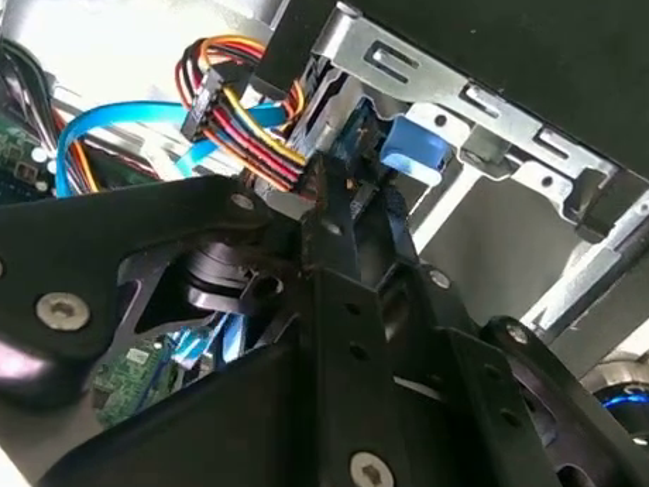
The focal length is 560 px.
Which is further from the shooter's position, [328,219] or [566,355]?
[566,355]

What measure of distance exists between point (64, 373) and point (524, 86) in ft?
0.345

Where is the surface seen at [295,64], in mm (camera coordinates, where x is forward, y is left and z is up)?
(122, 6, 39)

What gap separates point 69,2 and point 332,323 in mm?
259

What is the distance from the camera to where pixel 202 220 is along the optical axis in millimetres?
100

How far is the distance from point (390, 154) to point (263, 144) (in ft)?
0.109

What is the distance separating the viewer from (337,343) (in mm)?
82

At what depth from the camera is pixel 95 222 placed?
8.5 cm

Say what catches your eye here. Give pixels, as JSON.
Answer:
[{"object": "coloured disk wire", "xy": [240, 109]}, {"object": "blue disk wire", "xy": [106, 115]}]

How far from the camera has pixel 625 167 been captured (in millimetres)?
134

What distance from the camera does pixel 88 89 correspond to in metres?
0.294

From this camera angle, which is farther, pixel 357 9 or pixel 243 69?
pixel 243 69

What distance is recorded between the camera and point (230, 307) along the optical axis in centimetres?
10.7

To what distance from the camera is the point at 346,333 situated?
8.5 cm

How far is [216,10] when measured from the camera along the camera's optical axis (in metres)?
0.274

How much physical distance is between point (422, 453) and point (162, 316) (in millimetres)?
51

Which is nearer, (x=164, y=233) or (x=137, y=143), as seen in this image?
(x=164, y=233)

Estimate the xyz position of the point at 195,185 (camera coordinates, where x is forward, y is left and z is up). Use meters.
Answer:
(0.107, 0.025, 0.011)
